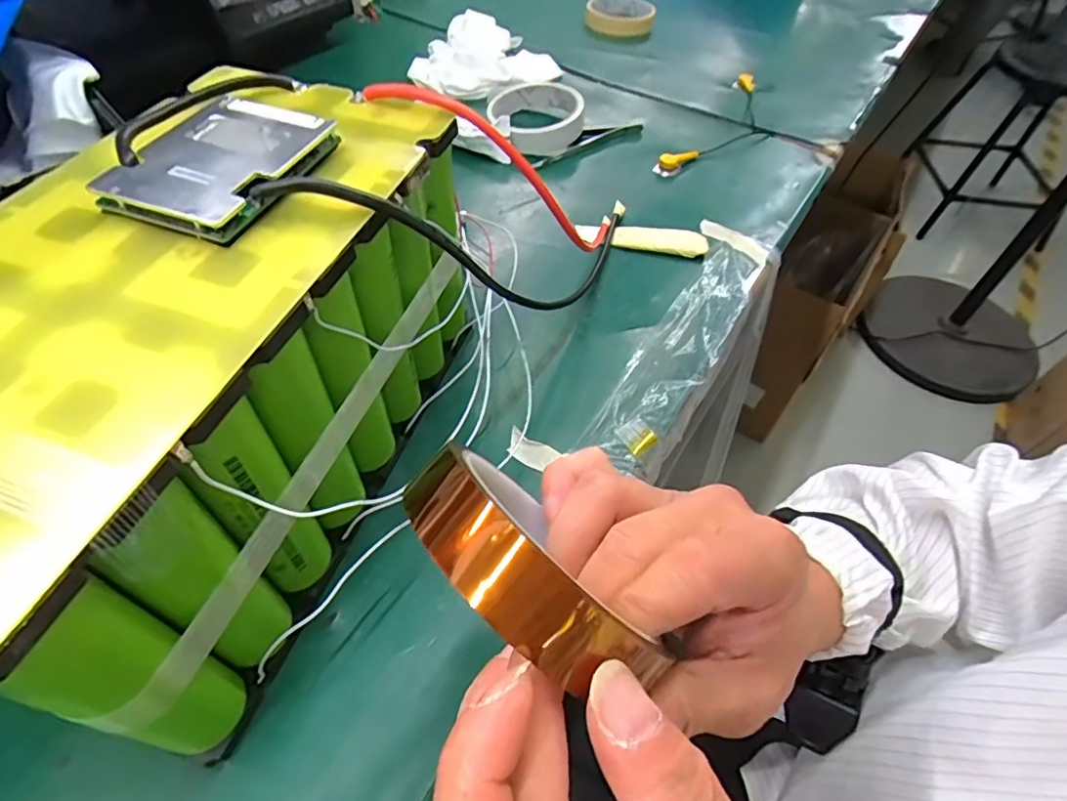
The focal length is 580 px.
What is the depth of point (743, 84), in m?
0.57
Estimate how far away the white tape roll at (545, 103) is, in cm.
55.2
